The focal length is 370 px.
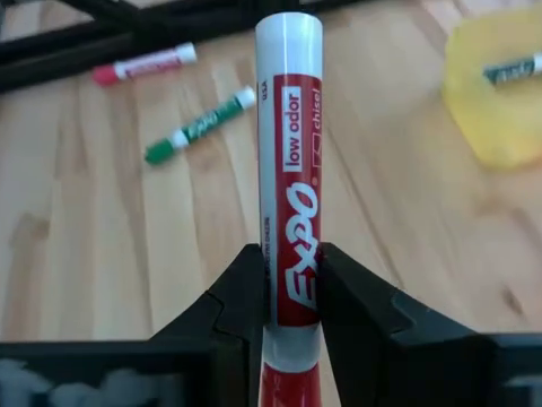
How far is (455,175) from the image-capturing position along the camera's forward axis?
31.8cm

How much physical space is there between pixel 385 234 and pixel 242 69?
245 millimetres

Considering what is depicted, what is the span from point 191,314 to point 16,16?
2.130 ft

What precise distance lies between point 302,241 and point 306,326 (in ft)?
0.07

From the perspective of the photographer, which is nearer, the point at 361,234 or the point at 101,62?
the point at 361,234

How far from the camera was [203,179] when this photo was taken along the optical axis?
1.119 ft

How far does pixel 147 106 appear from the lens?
398 mm

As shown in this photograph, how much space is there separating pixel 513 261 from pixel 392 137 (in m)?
0.14

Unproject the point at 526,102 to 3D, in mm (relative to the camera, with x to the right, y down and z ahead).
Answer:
(241, -95, 349)

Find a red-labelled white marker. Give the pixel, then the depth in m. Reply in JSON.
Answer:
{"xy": [289, 170], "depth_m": 0.092}

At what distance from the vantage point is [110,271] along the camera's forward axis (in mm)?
303

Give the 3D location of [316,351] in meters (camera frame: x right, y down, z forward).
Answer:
(0.012, 0.040, 0.099)

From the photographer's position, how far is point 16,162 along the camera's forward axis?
377 mm

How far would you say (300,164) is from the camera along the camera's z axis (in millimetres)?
92

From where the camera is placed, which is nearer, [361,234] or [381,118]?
[361,234]

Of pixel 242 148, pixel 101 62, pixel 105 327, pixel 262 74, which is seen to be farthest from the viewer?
pixel 101 62

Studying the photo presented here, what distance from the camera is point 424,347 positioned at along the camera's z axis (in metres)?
0.05

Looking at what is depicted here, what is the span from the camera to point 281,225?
94mm
